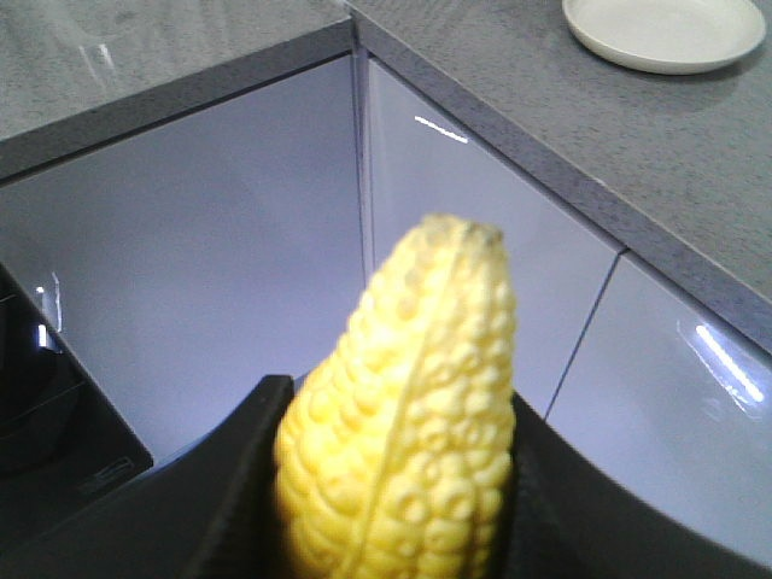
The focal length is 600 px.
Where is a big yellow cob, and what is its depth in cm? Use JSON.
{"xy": [395, 437], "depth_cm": 8.0}
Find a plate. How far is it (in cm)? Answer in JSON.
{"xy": [666, 36], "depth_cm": 63.4}
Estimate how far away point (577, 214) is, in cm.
56.3
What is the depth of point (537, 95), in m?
0.587
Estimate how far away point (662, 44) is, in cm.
62.6
